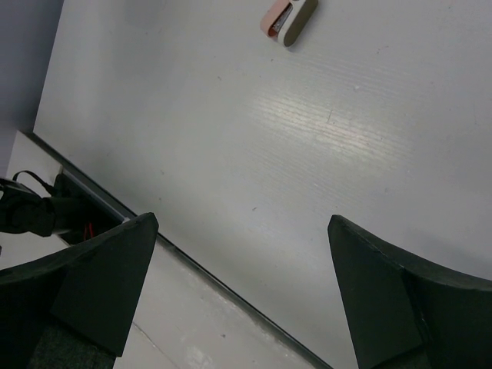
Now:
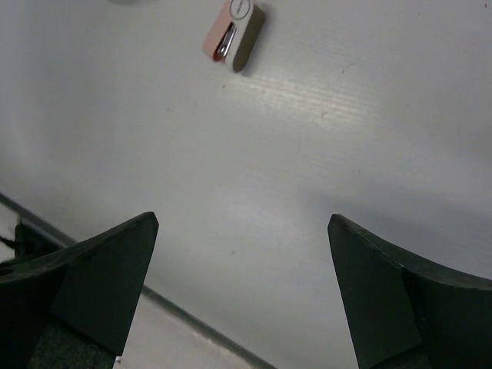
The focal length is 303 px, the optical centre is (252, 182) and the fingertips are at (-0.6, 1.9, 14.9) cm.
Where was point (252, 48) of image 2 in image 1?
[303, 27]
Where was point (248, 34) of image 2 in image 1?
[301, 15]
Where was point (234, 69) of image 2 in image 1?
[284, 44]
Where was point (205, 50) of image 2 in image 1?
[262, 26]
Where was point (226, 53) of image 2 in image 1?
[279, 29]
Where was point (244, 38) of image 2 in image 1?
[297, 18]
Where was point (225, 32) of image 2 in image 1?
[283, 11]
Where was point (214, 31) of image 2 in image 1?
[273, 8]
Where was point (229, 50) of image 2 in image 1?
[283, 26]
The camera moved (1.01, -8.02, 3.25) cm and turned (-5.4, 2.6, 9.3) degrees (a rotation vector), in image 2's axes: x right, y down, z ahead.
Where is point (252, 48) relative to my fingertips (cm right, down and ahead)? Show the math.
Same point in image 1: (303, 27)
Lens distortion: small
With the camera's turn undone = (303, 27) rotated by (5.4, -2.6, -9.3) degrees = (262, -16)
Shift in y = -16 − 48 = -64 px
Pixels from centre = -16 − 182 = -198 px
Depth = (focal length × move down − pixels from centre × move ahead) / shift = (303 × (-8.02) − (-198) × 3.25) / (-64) = (-2430.06 − (-643.5)) / (-64) = -1786.56 / (-64) = 27.9 cm
Right of the camera = (x − centre x) × depth / focal length = (252 − 252) × 27.9 / 303 = 0.0 cm
Down from the camera = (y − centre y) × depth / focal length = (48 − 182) × 27.9 / 303 = -12.3 cm
Offset = (right, down, depth) − fingertips = (0.0, -12.3, 27.9) − (-0.6, 1.9, 14.9) = (0.6, -14.2, 13.0) cm
Between the fingers? no
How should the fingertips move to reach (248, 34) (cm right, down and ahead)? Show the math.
Same point in image 1: (301, 15)
Lens distortion: small
With the camera's turn undone = (301, 15) rotated by (5.4, -2.6, -9.3) degrees = (258, -29)
Shift in y = -29 − 34 = -63 px
Pixels from centre = -29 − 182 = -211 px
Depth = (focal length × move down − pixels from centre × move ahead) / shift = (303 × (-8.02) − (-211) × 3.25) / (-63) = (-2430.06 − (-685.75)) / (-63) = -1744.31 / (-63) = 27.7 cm
Right of the camera = (x − centre x) × depth / focal length = (248 − 252) × 27.7 / 303 = -0.4 cm
Down from the camera = (y − centre y) × depth / focal length = (34 − 182) × 27.7 / 303 = -13.5 cm
Offset = (right, down, depth) − fingertips = (-0.4, -13.5, 27.7) − (-0.6, 1.9, 14.9) = (0.2, -15.4, 12.8) cm
Between the fingers? no
